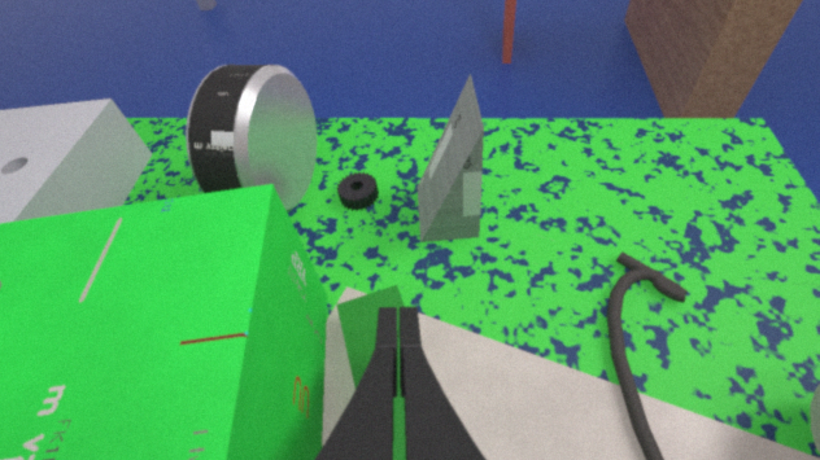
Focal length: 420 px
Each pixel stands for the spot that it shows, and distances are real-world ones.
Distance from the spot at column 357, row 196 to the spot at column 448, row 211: 6.2cm
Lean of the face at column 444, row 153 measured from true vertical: 24 degrees
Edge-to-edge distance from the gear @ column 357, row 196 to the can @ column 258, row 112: 2.2cm
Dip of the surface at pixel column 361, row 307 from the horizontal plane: 0 degrees
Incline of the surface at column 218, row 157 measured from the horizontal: 60 degrees
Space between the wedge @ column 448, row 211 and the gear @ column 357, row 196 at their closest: 2.4cm
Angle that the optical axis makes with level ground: 51 degrees
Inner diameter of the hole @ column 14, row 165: 1.4cm
